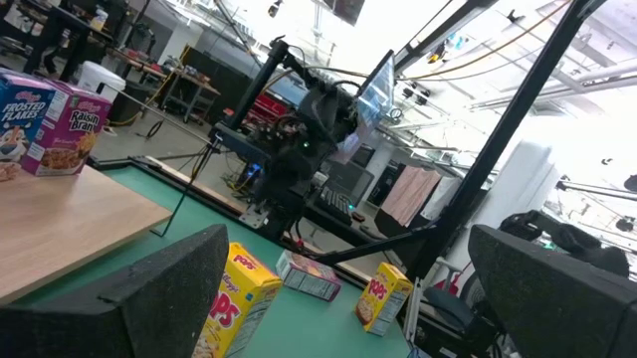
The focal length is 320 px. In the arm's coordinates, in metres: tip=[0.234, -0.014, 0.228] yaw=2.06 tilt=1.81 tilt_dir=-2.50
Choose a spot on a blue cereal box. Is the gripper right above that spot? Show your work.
Blue cereal box: pixel (25, 92)
Going straight down, the gripper lands: below the image
Gap right in the image ≈ -0.336 m
Gap up in the image ≈ 0.243 m
Image right, in the arm's axes = (cos(yaw), sin(yaw)) = (cos(2.06), sin(2.06)) = (-0.470, 0.883)
Image up, in the arm's axes = (-sin(yaw), cos(yaw)) = (-0.883, -0.470)
Move = gap right · image right + gap up · image up = -0.336 · (-0.470, 0.883) + 0.243 · (-0.883, -0.470) = (-0.057, -0.411) m
Target = tip + move = (0.234, -0.014) + (-0.057, -0.411) = (0.177, -0.425) m
Length of the move = √((-0.057)² + (-0.411)²) = 0.415 m
Lined up (within 0.02 m)? 0.415 ≥ 0.02, so no
